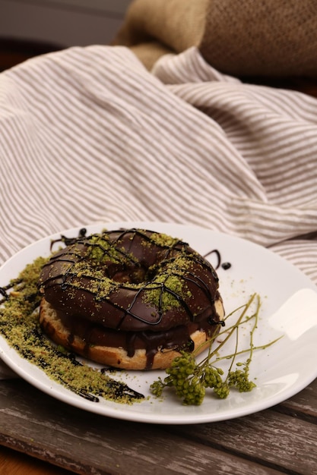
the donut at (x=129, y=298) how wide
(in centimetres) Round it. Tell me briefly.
It's about 10 cm across.
